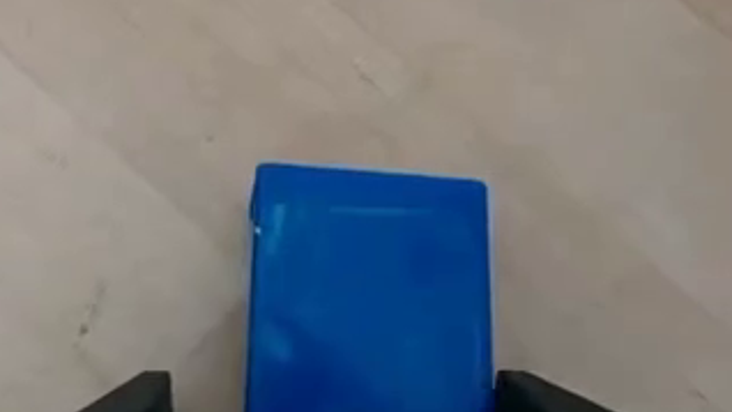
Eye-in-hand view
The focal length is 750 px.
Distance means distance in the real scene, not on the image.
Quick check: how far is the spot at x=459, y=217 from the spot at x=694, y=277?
In the real scene, the spot at x=459, y=217 and the spot at x=694, y=277 are separated by 5.1 cm, point to point.

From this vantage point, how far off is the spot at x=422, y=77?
In this image, the depth of the spot at x=422, y=77 is roughly 14.0 cm.

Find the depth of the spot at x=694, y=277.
The estimated depth of the spot at x=694, y=277 from the camera is 13.6 cm.

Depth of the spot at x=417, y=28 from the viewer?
Measured from the camera, the spot at x=417, y=28 is 14.3 cm away.

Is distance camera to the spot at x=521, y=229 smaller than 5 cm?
Nope.

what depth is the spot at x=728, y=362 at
In camera coordinates, the spot at x=728, y=362 has a depth of 13.2 cm.

